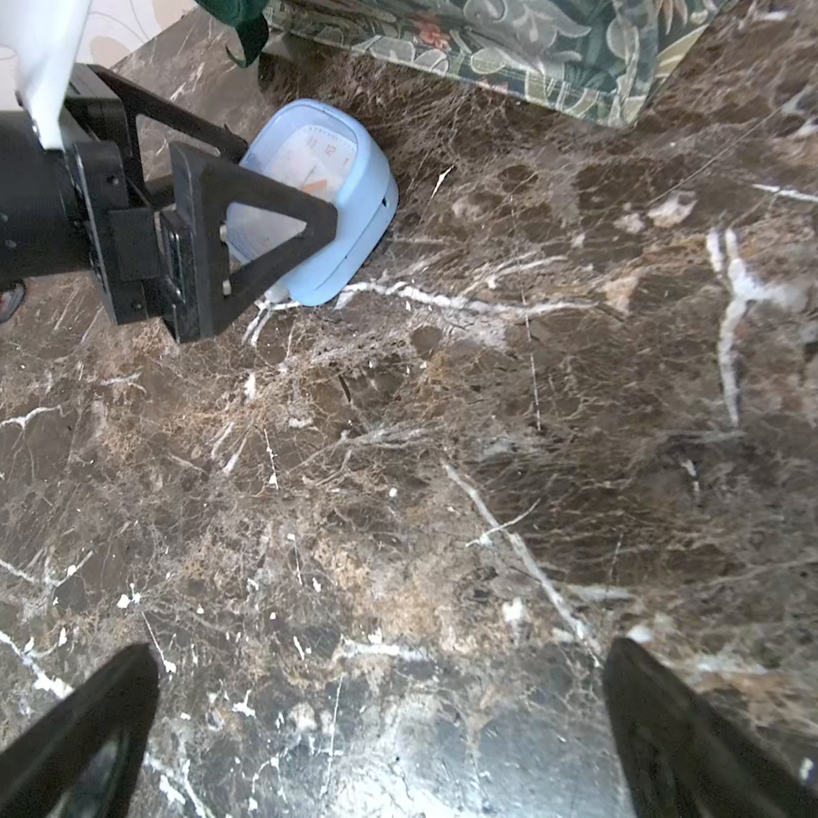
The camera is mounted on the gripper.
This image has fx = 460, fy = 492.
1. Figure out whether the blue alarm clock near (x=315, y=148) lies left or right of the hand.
Left.
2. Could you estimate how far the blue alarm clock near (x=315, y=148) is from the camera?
9.8 inches.
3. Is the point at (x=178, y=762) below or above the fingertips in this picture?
Below.
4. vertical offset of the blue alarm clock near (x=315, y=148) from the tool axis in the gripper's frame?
3.7 inches up.
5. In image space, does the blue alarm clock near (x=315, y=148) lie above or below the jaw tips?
Above.
